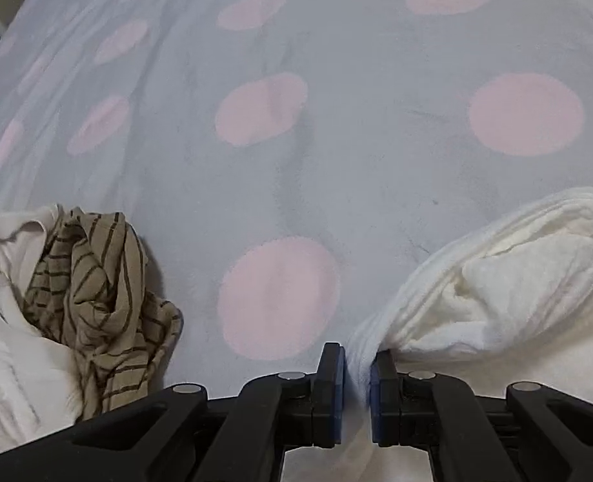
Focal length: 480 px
is there a dotted duvet here
yes

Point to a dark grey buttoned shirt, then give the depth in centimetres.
no dark grey buttoned shirt in view

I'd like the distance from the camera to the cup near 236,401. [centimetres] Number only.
no cup visible

